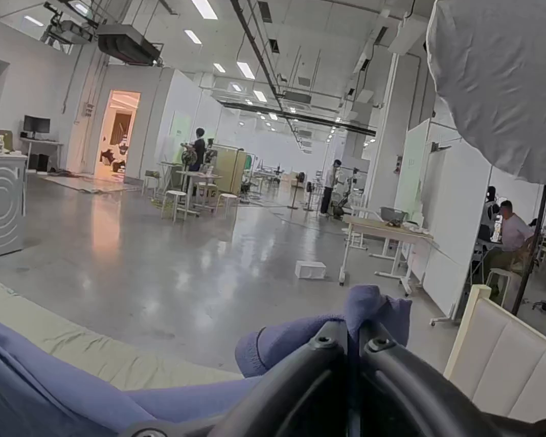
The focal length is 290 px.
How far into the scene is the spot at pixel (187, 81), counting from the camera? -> 275.9 inches.
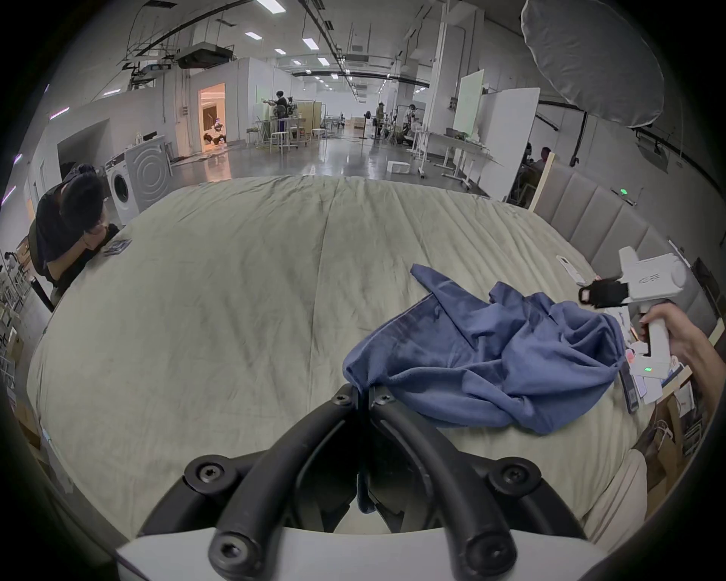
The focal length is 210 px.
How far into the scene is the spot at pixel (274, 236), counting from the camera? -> 17.5 inches.
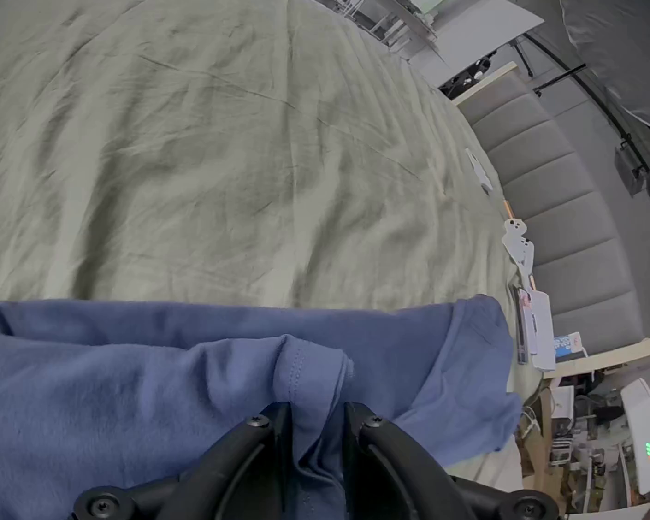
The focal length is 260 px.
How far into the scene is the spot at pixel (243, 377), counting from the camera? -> 4.0 inches.
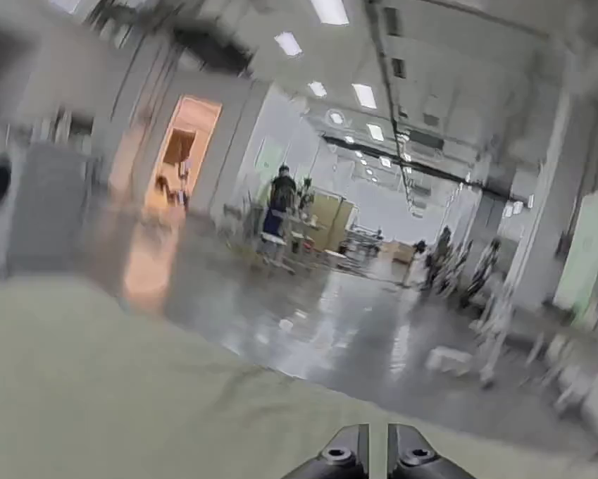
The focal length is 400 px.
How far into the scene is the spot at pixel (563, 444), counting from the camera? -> 82.1 inches.
